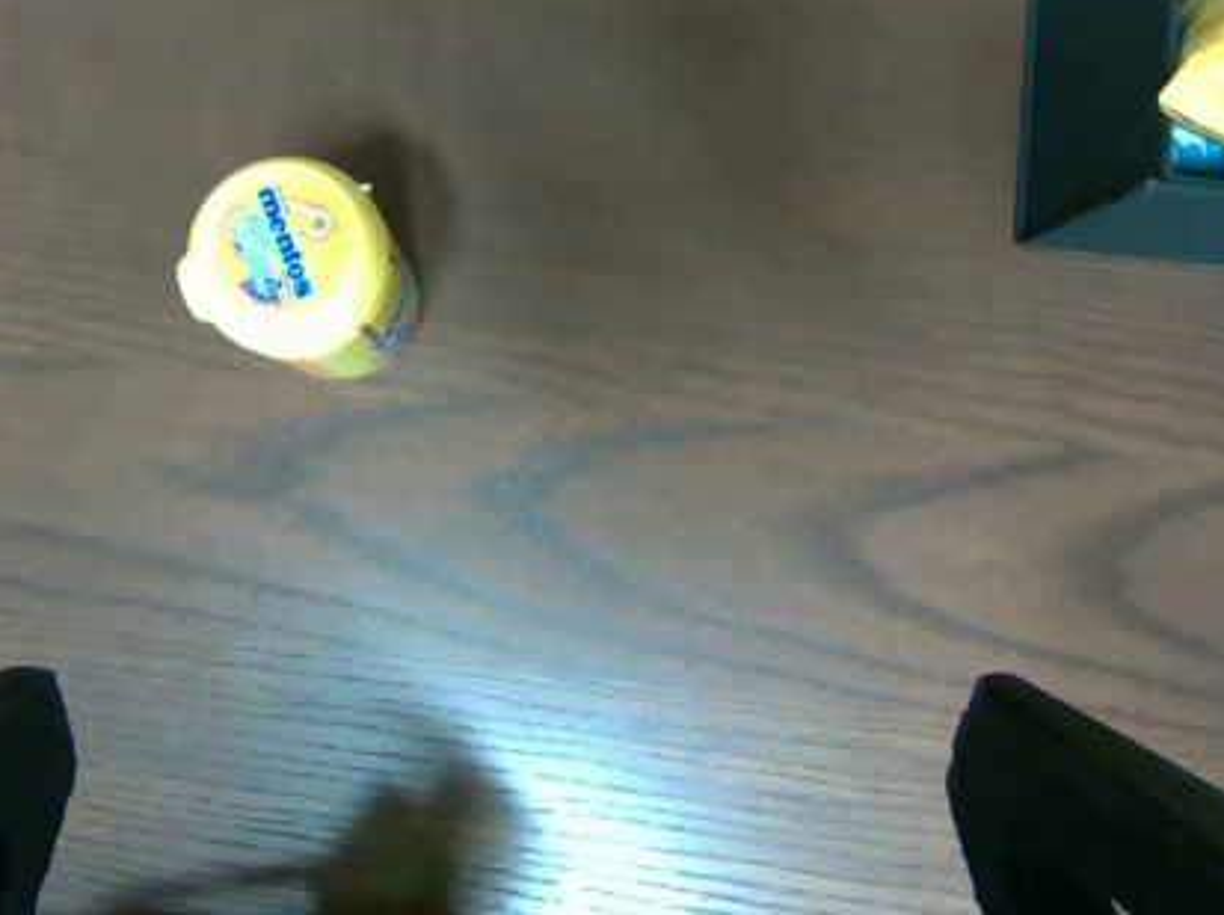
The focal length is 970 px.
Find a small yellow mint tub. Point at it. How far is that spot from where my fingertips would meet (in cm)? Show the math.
Where the fingertips would meet: pixel (492, 724), depth ≈ 9.5 cm
Small yellow mint tub: pixel (294, 267), depth ≈ 26.2 cm
Ahead = object depth − fingertip depth = 26.2 − 9.5 = 16.7 cm
Right of the fingertips ≈ -5.5 cm
Down from the fingertips ≈ -6.5 cm
Total distance = √(ahead² + right² + down²) = √(16.7² + (-5.5)² + (-6.5)²) = 18.7 cm
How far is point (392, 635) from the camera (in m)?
0.344
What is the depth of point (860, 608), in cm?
33.7
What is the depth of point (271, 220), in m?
0.264
